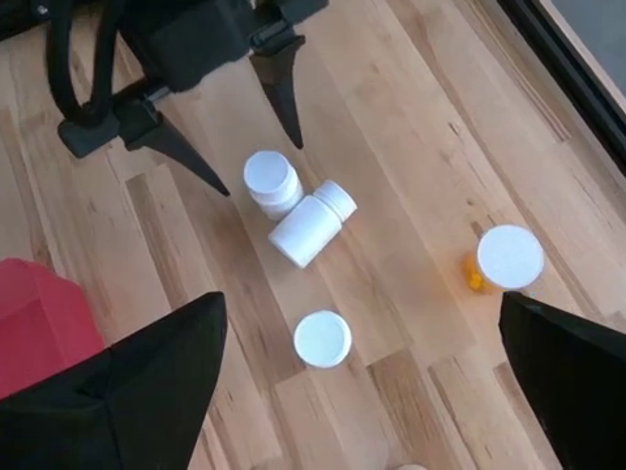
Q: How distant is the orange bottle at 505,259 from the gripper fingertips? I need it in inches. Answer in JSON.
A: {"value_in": 8.4}
